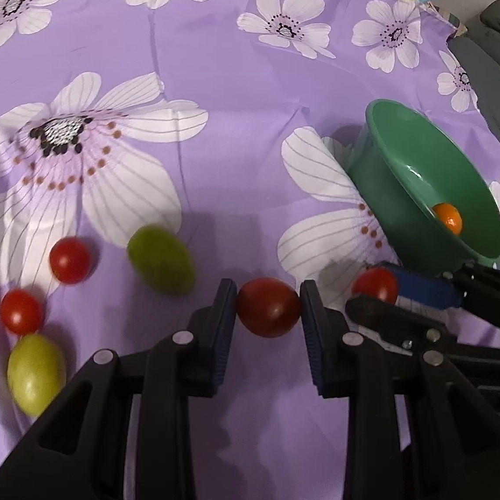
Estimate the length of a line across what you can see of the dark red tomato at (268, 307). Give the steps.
Real size ≈ 2.7 cm
Edge pixels: (268, 277), (268, 338)
Size in pixels = 338 − 277 = 61 px
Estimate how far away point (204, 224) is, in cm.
18.6
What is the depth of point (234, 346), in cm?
14.7
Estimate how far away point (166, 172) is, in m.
0.190
